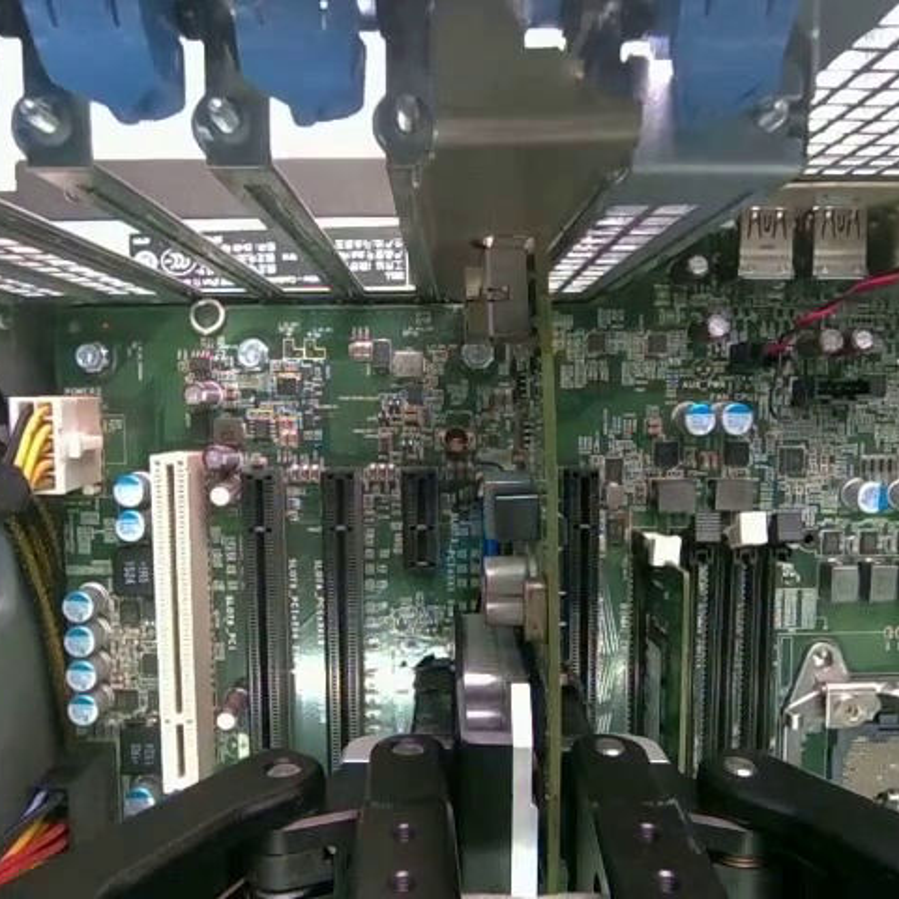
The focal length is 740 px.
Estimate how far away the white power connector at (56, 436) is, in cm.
17.2
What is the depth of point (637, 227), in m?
0.11
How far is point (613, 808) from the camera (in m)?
0.09
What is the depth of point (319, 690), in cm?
19.6
